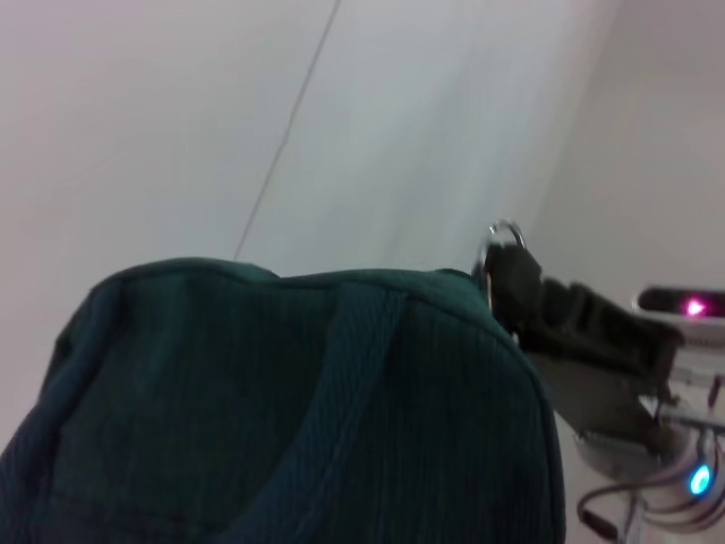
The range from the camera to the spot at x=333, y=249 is 81.3 cm.
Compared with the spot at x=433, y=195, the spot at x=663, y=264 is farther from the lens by 48.7 cm.
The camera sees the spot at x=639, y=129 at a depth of 155.9 cm.
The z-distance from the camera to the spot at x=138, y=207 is 52.9 cm.
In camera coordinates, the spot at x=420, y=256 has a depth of 105.1 cm.
